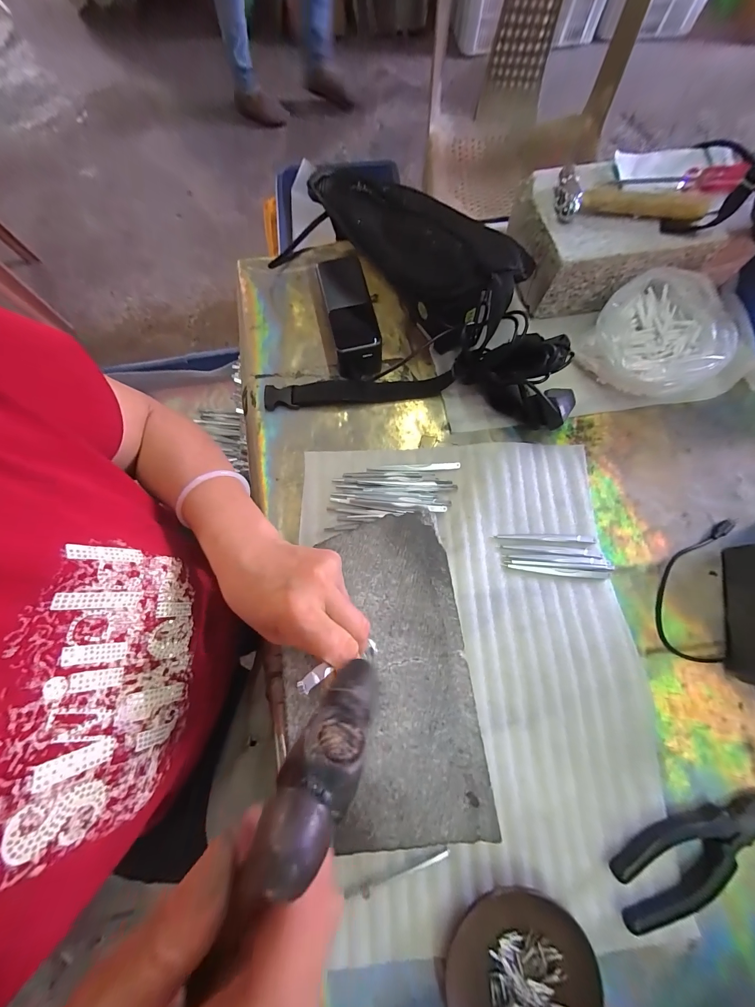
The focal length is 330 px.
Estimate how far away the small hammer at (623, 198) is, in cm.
35.8
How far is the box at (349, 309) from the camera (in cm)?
39.4
